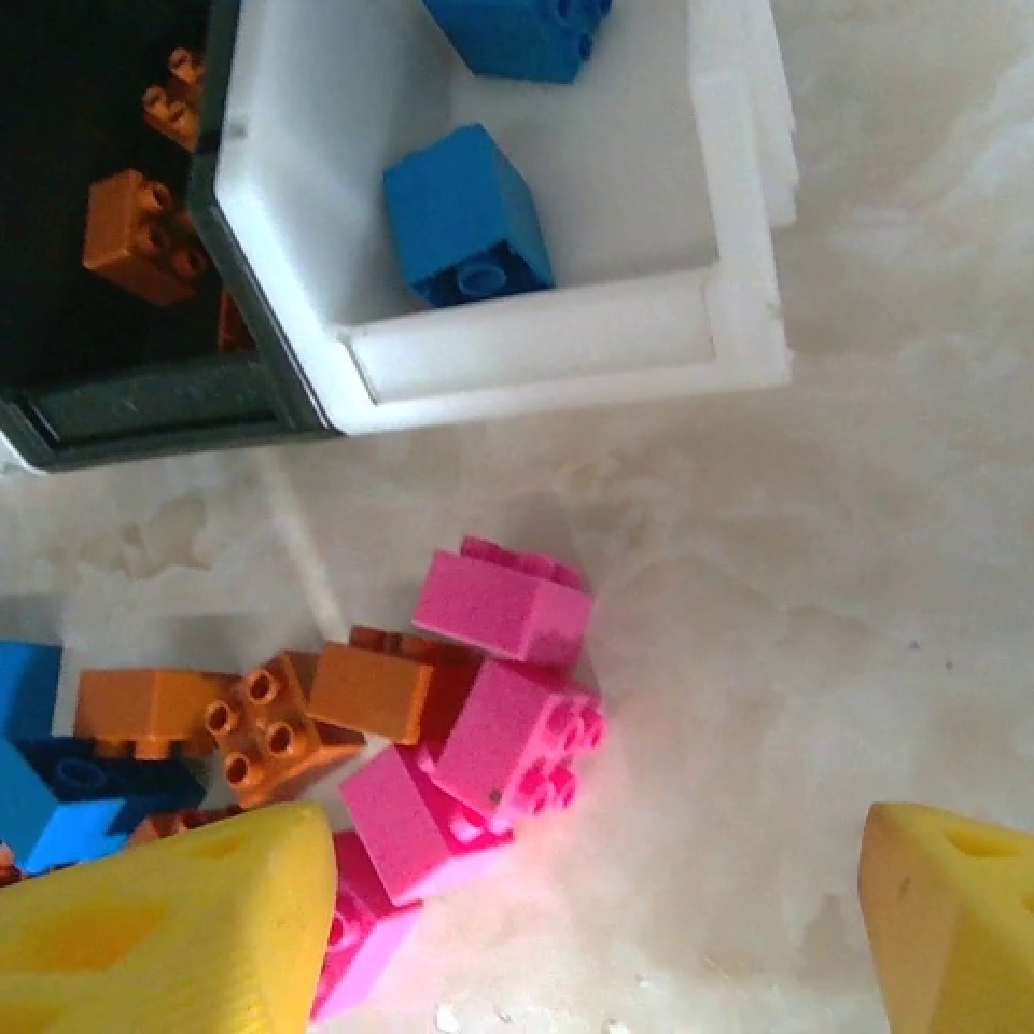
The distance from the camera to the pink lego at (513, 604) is 7.7 inches.
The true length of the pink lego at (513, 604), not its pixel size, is 1.6 inches.
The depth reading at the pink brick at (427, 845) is 7.5 inches.
